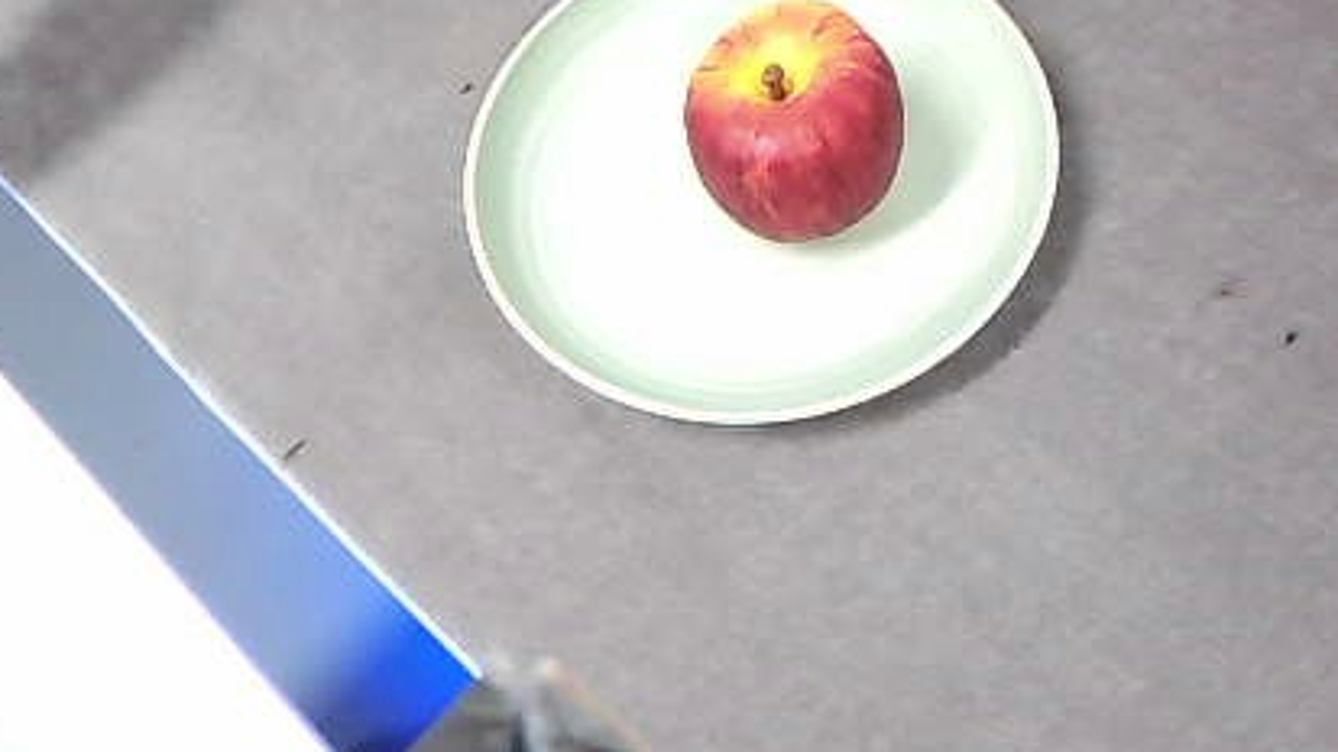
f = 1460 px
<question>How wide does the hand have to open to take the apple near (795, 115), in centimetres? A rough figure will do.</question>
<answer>7 cm</answer>
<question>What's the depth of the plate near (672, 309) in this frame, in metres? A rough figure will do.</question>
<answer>0.51 m</answer>
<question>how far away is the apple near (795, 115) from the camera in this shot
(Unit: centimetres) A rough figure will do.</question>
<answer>45 cm</answer>
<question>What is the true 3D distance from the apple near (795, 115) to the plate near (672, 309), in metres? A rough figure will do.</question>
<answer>0.09 m</answer>
